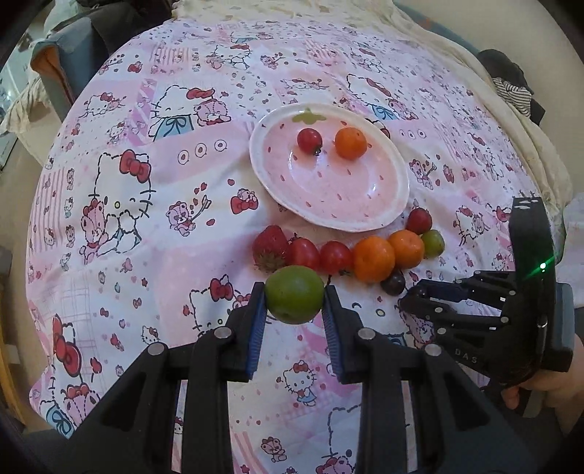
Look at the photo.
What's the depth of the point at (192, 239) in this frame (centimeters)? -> 18.2cm
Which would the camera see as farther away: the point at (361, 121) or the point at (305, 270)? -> the point at (361, 121)
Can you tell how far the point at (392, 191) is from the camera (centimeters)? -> 25.2cm
